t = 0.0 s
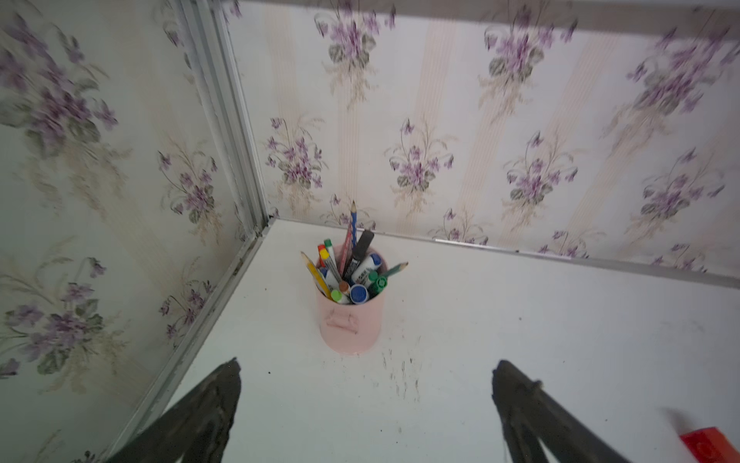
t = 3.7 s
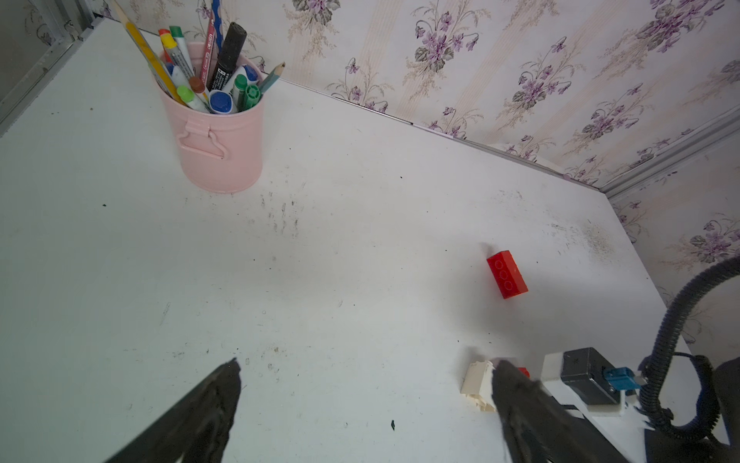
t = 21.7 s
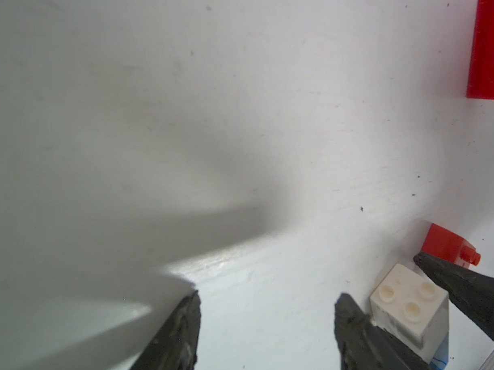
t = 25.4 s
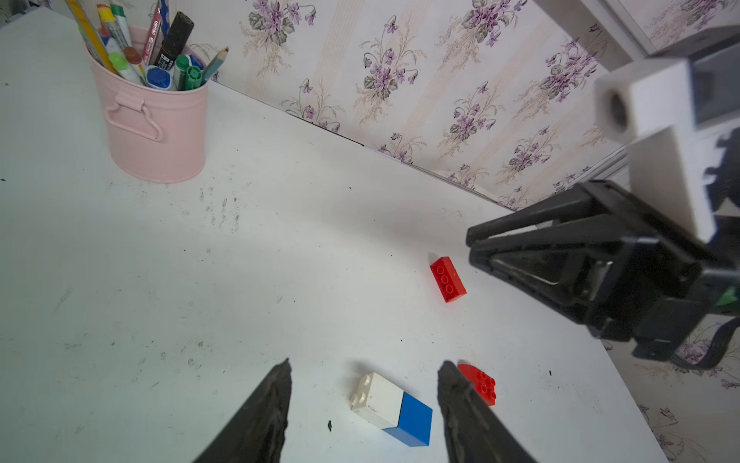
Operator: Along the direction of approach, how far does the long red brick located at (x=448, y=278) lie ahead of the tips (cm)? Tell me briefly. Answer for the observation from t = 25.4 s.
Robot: The long red brick located at (x=448, y=278) is 28.4 cm ahead.
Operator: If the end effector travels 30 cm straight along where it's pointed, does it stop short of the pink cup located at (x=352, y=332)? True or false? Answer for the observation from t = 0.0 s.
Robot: False
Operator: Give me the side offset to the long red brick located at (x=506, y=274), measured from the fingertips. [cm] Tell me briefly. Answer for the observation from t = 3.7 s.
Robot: About 21.9 cm to the right.
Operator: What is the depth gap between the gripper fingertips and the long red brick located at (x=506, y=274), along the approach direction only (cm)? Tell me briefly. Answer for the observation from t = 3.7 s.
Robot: Estimated 26.9 cm.
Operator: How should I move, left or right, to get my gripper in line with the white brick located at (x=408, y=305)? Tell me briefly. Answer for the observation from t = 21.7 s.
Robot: Confirmed: right.
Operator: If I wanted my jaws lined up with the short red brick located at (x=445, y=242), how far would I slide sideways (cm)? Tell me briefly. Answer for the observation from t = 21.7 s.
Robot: For the short red brick located at (x=445, y=242): 12.9 cm to the right.
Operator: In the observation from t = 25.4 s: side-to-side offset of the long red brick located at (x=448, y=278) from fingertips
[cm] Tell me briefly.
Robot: I'd say 13.6 cm to the right.
